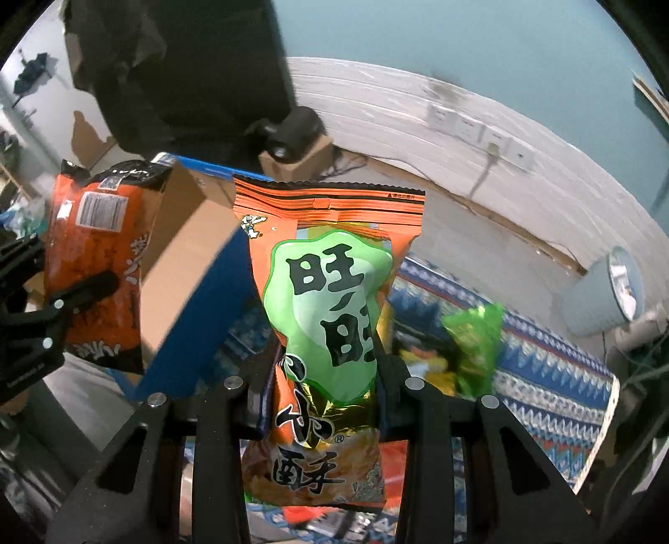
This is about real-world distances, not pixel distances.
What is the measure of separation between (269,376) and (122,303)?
5.46 inches

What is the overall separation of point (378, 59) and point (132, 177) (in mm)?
732

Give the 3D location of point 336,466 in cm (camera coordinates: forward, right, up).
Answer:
(6.8, 0.4, -6.6)

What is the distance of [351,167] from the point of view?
935mm

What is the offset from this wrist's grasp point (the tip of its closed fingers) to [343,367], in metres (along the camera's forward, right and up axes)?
(-0.052, 0.005, 0.006)

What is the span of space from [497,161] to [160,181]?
2.667ft

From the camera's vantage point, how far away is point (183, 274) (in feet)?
1.258

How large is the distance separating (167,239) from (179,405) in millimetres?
431

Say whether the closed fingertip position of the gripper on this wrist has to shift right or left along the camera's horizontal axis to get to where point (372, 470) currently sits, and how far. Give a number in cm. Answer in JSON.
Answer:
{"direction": "right", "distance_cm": 1.7}

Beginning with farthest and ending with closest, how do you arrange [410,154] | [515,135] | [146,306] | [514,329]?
[410,154] > [515,135] > [146,306] > [514,329]

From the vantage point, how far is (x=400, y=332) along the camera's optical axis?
286 millimetres

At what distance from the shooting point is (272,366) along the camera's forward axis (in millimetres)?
82

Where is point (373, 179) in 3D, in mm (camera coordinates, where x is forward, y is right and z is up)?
(899, 183, 336)

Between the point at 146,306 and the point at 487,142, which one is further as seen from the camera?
the point at 487,142

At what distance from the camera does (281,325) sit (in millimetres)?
81

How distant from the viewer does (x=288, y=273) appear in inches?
3.37

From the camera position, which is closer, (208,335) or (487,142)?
(208,335)

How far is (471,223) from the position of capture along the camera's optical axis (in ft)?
2.532

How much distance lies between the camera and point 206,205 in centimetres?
44.5

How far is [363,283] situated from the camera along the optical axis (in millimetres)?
84

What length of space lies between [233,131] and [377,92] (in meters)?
0.473

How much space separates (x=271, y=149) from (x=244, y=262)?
25.32 inches

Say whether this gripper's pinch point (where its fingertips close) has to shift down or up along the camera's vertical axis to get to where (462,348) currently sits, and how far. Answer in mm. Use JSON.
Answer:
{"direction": "down", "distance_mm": 47}

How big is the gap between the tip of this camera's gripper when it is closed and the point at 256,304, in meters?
0.225

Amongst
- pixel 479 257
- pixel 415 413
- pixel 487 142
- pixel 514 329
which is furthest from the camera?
pixel 479 257

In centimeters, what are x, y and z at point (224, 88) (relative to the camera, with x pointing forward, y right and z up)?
(57.7, -29.1, 53.2)

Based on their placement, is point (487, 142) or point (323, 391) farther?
point (487, 142)
